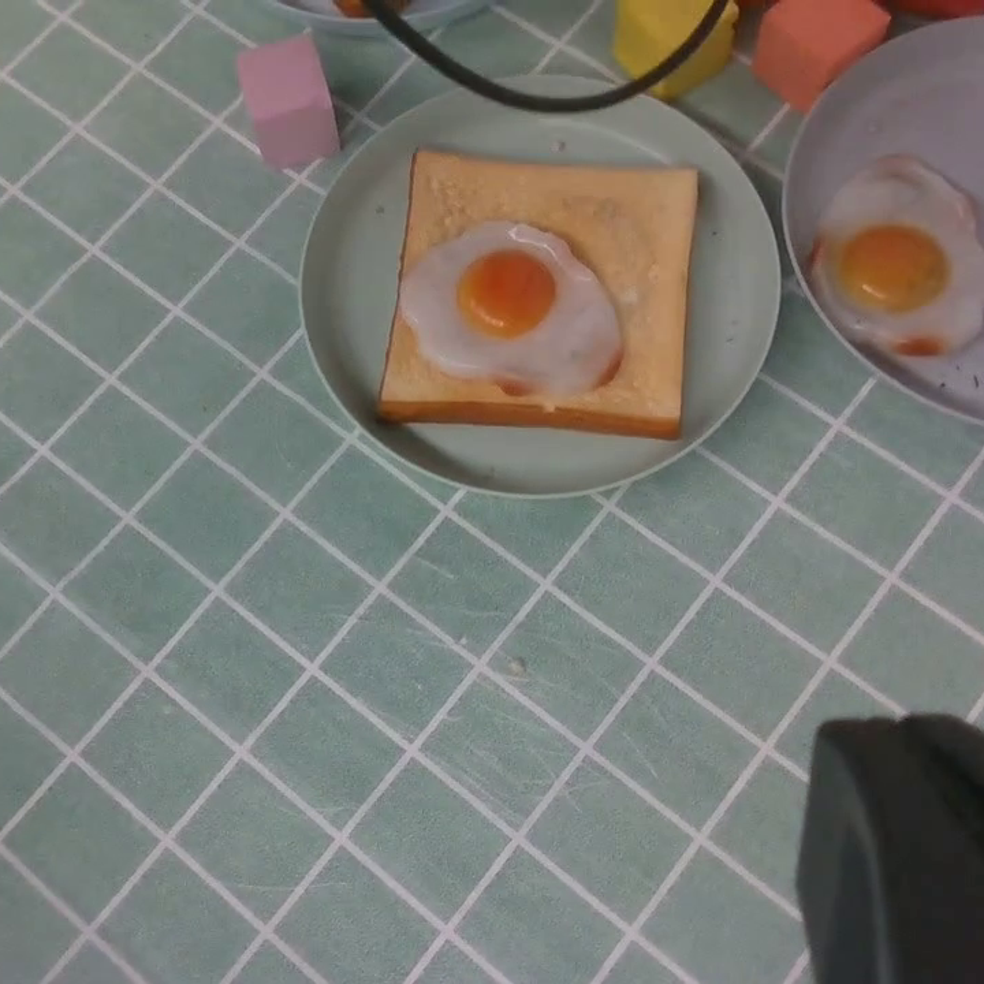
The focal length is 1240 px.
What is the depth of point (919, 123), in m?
0.512
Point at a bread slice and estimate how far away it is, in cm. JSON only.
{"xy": [621, 209], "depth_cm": 49.6}
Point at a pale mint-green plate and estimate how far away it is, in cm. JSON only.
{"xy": [492, 459], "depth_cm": 48.2}
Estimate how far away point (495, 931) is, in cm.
42.5
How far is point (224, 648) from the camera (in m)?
0.469
